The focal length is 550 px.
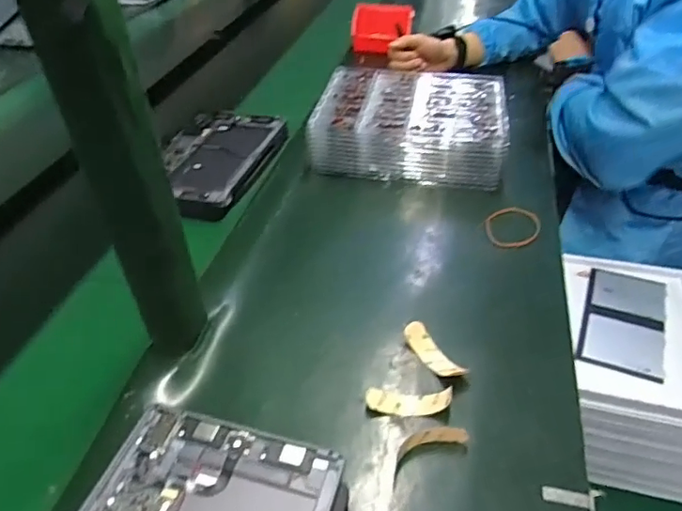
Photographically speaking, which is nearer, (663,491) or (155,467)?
(155,467)

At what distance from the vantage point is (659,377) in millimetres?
592

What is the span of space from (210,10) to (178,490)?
5.174 feet

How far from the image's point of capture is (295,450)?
414mm

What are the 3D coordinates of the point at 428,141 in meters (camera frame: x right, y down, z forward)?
(0.117, -0.152, 0.729)

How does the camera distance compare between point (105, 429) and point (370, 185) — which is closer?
point (105, 429)

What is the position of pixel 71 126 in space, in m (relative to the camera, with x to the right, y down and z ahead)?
(-0.183, -0.088, 0.373)

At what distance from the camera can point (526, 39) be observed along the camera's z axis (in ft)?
3.396

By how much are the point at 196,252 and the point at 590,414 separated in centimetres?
51.7

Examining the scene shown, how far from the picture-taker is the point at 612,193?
0.807m

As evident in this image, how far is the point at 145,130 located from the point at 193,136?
1.489 ft

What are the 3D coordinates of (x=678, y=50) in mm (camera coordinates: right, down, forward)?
(379, -230, 615)

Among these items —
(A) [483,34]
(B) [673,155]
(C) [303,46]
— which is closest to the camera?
(B) [673,155]

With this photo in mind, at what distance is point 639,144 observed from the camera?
2.343 ft

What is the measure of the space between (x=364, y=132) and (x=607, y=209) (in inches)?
15.86

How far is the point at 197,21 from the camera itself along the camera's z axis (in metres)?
1.637

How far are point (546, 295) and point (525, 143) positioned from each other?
1.088ft

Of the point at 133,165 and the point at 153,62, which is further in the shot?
the point at 153,62

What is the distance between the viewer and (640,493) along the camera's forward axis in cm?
68.5

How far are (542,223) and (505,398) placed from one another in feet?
0.839

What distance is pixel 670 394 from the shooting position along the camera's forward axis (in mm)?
577

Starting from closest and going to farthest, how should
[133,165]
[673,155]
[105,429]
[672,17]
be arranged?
1. [133,165]
2. [105,429]
3. [672,17]
4. [673,155]

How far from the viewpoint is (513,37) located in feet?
3.318
